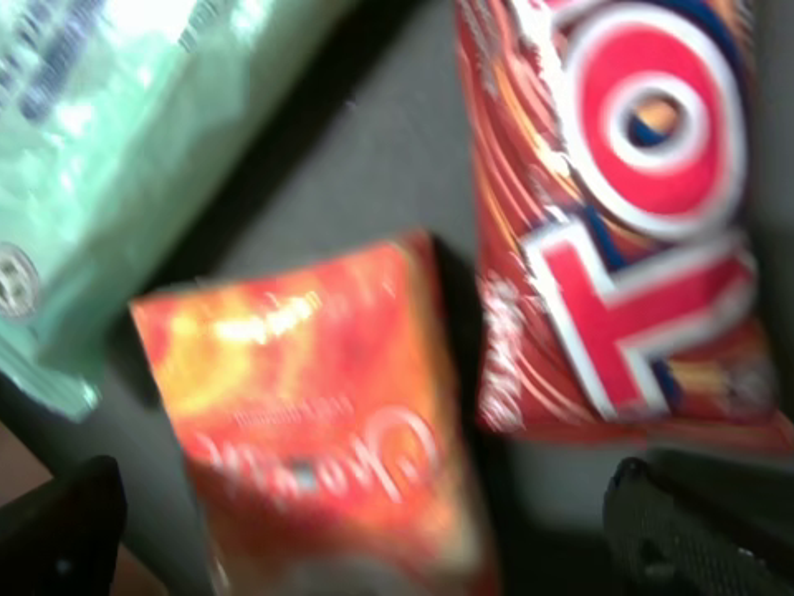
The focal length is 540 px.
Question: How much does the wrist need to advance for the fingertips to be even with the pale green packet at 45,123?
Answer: Still 3.3 cm.

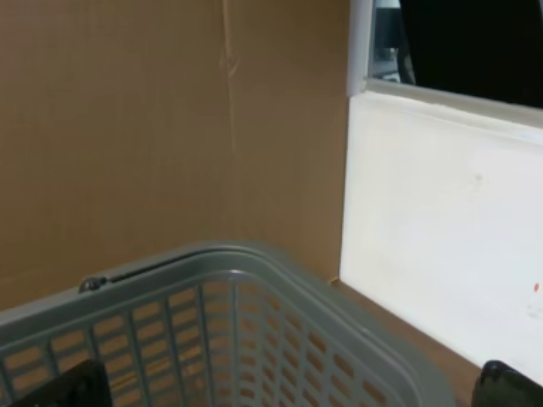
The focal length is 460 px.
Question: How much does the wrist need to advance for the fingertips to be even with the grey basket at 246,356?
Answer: Still 31.3 cm.

